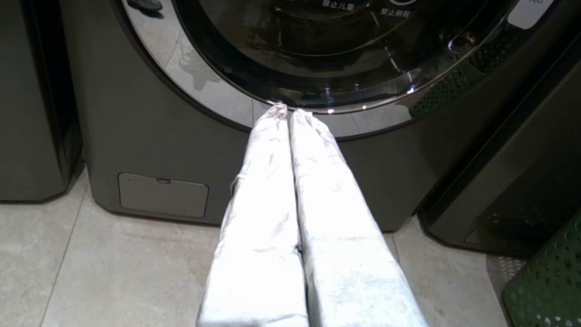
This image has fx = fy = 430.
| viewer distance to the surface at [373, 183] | 32 inches. |
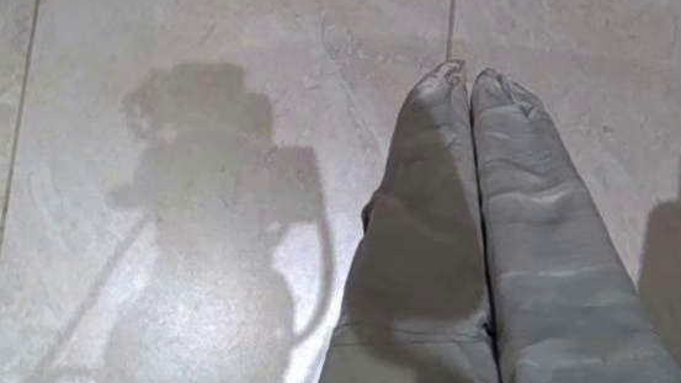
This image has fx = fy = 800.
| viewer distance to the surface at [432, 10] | 26 inches. |
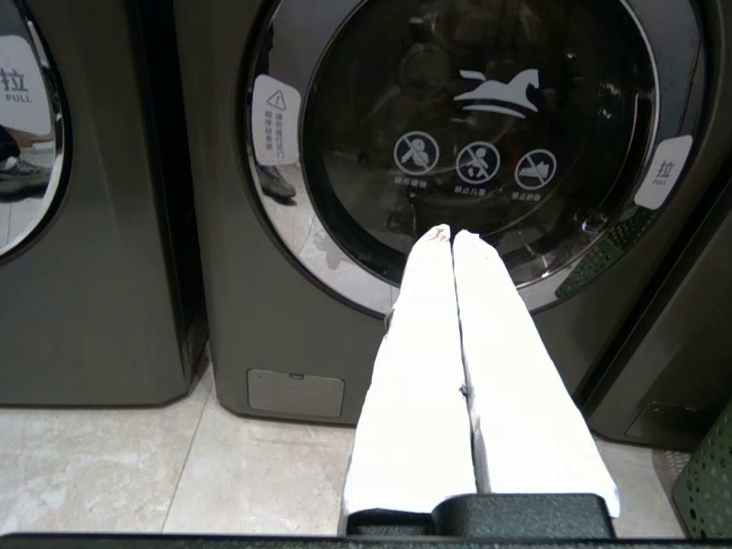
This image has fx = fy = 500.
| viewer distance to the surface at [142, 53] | 22 inches. |
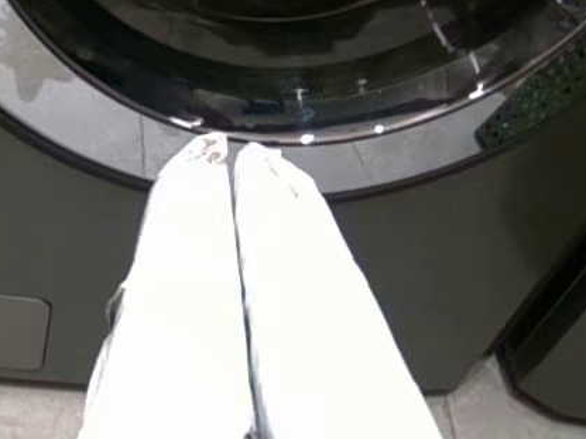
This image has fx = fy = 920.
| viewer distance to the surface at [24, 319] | 30 inches. |
